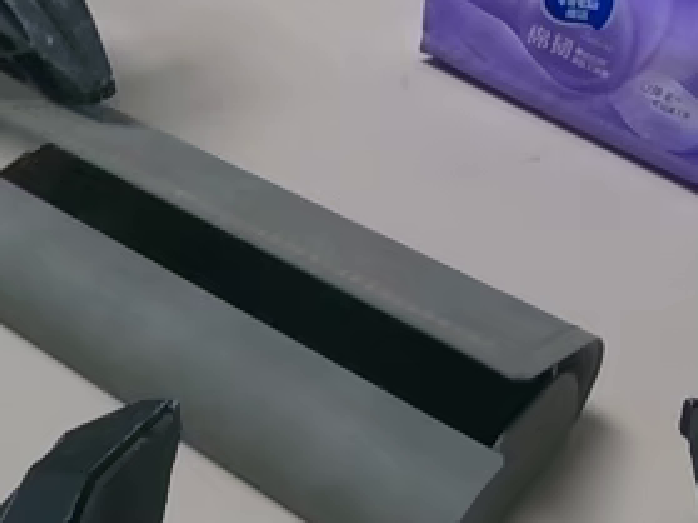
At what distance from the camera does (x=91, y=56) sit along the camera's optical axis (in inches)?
9.88

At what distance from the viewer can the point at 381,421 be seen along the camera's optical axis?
0.18 m

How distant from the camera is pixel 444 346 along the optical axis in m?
0.20

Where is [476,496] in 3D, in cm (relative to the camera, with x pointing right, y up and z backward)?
(2.3, -4.3, -17.6)

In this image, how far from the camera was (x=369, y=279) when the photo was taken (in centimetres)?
22.1

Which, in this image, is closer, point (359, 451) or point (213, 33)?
point (359, 451)

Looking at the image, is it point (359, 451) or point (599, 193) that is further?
point (599, 193)

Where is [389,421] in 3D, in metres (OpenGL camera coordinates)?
(0.007, -0.030, -0.185)

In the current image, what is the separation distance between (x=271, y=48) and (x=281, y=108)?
0.149ft

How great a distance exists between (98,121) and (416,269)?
0.10 metres

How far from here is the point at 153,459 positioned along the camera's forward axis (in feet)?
0.36

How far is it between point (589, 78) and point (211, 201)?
0.14 m

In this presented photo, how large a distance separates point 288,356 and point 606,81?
0.16m

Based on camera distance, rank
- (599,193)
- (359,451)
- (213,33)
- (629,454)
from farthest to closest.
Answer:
(213,33)
(599,193)
(629,454)
(359,451)

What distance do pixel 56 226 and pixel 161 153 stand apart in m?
0.04

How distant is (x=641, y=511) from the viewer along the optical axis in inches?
8.10

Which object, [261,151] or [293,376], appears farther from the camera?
[261,151]

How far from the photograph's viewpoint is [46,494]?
93 mm

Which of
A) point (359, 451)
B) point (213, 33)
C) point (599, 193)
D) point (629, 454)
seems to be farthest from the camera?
point (213, 33)

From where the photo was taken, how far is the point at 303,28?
1.261ft

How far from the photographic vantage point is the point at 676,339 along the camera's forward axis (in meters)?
0.25

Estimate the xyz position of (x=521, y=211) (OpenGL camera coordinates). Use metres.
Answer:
(0.050, 0.014, -0.293)

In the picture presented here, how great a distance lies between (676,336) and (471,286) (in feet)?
0.21
